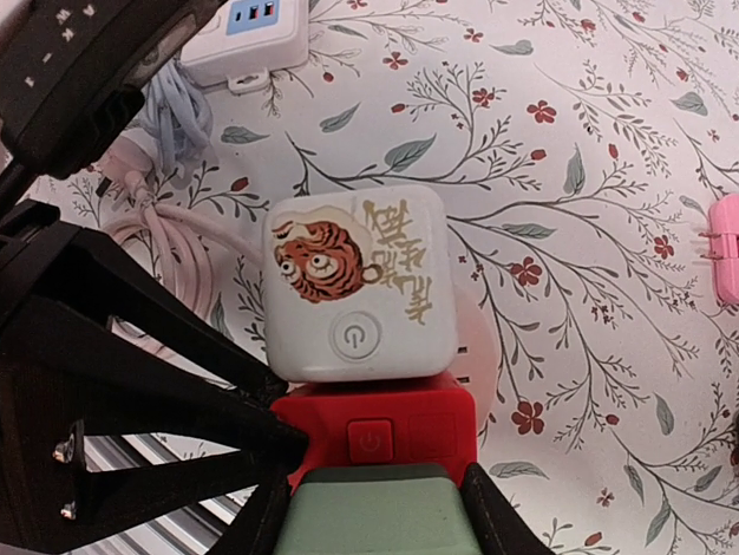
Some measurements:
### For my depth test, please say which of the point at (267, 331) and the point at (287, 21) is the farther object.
point at (287, 21)

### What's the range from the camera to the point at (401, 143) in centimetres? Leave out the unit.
21.2

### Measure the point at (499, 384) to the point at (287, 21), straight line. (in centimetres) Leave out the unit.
23.3

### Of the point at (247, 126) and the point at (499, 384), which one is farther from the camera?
point at (247, 126)

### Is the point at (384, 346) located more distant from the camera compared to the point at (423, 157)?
No

